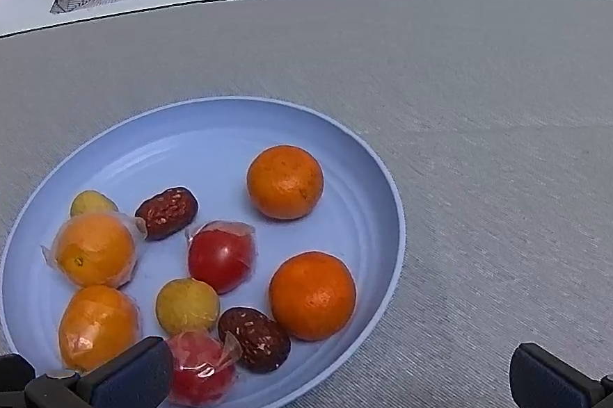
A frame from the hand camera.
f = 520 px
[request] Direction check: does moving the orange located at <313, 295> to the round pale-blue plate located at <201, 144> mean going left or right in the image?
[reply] Left.
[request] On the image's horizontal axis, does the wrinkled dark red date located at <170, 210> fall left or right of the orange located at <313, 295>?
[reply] Left.
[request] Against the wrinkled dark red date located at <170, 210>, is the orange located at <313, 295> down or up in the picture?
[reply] Down.
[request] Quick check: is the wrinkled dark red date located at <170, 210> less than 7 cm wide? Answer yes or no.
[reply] Yes.
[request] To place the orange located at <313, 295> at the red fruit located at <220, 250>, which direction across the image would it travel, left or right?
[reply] Left.
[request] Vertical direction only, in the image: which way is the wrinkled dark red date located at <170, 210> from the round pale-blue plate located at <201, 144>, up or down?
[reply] Down.
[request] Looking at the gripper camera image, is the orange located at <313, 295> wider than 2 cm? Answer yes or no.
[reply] Yes.
